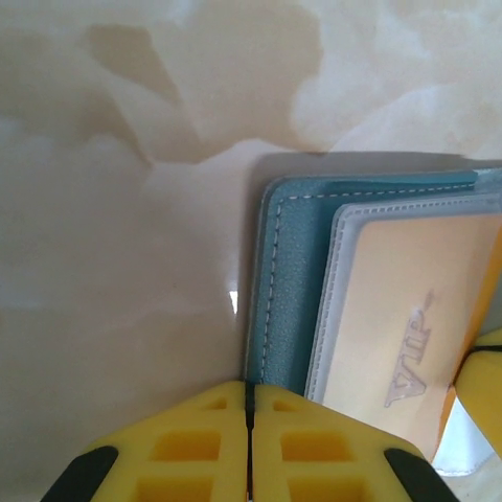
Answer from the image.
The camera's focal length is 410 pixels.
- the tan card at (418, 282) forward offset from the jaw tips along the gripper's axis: 0.016m
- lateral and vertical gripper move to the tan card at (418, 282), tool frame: 0.040m right, 0.023m up
